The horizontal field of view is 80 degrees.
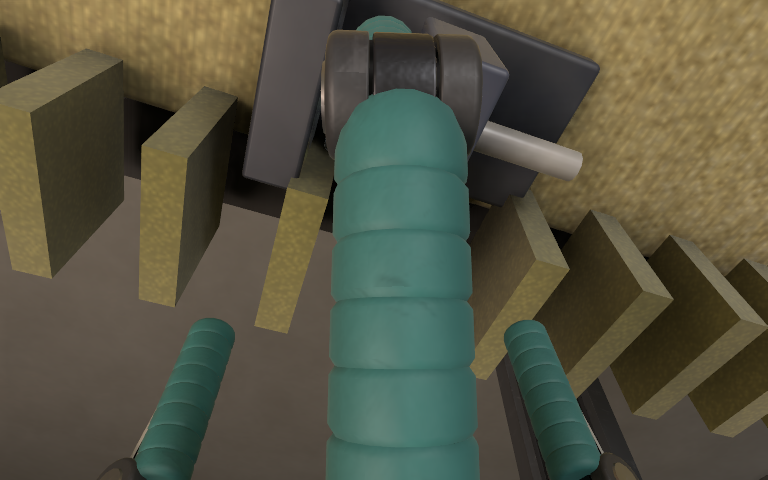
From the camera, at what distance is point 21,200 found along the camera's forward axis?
178 mm

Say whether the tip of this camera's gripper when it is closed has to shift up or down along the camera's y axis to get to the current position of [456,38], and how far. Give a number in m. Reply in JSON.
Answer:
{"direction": "up", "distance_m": 0.027}

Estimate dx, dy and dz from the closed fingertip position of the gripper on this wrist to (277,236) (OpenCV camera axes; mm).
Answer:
(-41, -7, 55)

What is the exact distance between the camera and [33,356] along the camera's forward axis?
1609 mm

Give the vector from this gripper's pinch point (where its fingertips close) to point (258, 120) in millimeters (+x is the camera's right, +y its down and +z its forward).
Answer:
(-43, -49, 34)

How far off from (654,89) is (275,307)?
0.20 meters

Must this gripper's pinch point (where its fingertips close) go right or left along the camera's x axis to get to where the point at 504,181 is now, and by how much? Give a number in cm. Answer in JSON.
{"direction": "right", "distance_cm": 6.4}

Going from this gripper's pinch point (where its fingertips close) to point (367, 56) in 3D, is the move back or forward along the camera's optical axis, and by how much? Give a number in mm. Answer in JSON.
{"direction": "back", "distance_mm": 86}

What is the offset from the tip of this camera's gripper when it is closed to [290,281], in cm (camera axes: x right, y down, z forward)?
(-3.8, 1.2, 6.9)

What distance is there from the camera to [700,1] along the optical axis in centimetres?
19.2

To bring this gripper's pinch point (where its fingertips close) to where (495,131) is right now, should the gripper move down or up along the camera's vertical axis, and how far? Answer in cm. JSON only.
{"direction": "up", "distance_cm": 5.2}

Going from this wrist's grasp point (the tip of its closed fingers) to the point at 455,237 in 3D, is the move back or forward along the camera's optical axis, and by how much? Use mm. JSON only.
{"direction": "back", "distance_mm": 89}

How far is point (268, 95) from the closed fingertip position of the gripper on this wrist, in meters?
0.07

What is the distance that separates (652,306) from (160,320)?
5.120 feet

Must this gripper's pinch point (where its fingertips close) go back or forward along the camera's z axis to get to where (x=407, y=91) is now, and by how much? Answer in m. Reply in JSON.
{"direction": "back", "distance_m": 0.087}

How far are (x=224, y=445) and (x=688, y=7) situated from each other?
7.066 ft

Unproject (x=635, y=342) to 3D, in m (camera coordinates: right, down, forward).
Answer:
(0.147, 0.060, 0.266)

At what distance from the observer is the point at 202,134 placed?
0.18 m

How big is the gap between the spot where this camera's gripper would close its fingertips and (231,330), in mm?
51

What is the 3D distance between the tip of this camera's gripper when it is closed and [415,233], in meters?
0.09
